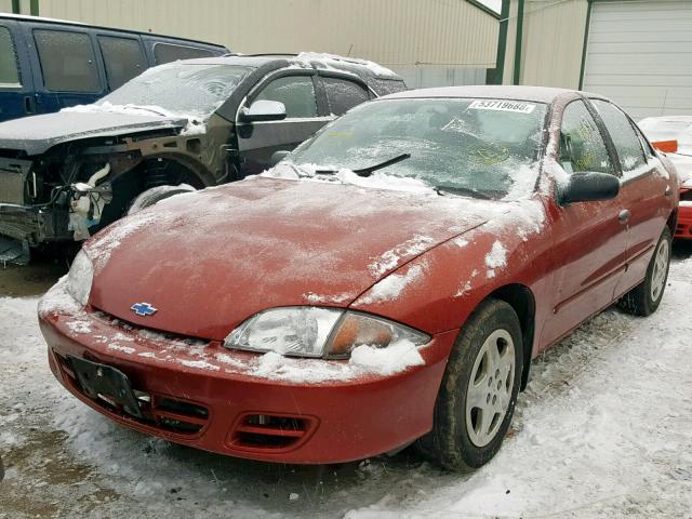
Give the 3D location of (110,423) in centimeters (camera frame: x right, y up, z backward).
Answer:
(-103, -71, -293)

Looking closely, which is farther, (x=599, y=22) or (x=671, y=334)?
(x=599, y=22)

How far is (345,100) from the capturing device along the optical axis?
6570 millimetres

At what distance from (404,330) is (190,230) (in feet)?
3.38

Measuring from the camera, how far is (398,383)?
2.16 m

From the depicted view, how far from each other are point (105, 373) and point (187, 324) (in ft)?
1.12

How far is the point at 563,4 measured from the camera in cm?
1376

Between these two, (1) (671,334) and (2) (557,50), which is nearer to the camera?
(1) (671,334)

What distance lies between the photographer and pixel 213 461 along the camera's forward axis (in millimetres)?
2664

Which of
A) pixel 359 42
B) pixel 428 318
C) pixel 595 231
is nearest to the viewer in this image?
pixel 428 318

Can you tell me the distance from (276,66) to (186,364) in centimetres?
436

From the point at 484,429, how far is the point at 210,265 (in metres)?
1.24

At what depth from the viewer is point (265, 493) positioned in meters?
2.45

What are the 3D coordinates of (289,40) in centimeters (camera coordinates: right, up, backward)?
(-117, 450, -1378)

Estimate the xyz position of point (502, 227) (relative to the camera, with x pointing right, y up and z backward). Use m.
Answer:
(0.64, 0.13, -2.74)

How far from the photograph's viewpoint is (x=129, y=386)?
2234mm

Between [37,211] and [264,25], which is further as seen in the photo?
[264,25]

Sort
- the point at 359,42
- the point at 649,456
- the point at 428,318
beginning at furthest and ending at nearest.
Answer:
the point at 359,42 > the point at 649,456 > the point at 428,318

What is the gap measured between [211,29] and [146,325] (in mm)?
10751

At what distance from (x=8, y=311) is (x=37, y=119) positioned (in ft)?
5.54

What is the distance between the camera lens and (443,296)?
2338 millimetres

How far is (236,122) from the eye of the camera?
553cm

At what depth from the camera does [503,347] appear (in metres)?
2.74
